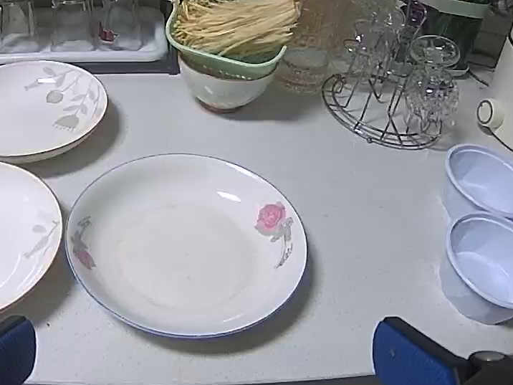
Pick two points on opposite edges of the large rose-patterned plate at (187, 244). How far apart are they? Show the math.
Physical size ≈ 20.2 cm
Opposite edges: (65, 229), (307, 264)
Apparent size = √((307 − 65)² + (264 − 229)²) = 245 px
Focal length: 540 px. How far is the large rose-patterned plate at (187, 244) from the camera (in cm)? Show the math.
Depth = focal length × physical size / apparent size = 540 × 20.2 / 245 = 44.5 cm
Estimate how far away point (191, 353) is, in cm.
40.3
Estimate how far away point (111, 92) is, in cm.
64.6
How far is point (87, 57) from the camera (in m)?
0.659
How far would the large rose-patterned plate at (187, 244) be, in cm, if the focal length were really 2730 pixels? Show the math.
Depth = focal length × physical size / apparent size = 2730 × 20.2 / 245 = 225.1 cm
